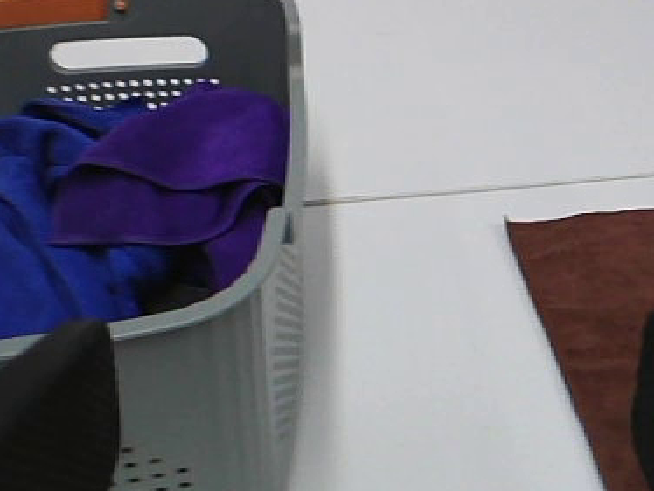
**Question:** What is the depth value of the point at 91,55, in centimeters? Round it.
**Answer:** Roughly 86 cm.

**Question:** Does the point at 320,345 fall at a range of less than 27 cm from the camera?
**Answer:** No.

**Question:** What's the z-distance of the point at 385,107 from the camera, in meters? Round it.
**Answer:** The point at 385,107 sits about 0.83 m away.

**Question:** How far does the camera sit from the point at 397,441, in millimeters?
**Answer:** About 523 mm from the camera.

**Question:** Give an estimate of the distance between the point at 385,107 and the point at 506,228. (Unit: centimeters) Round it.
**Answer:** Around 21 cm.

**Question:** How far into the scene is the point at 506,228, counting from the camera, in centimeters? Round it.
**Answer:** 67 cm, roughly.

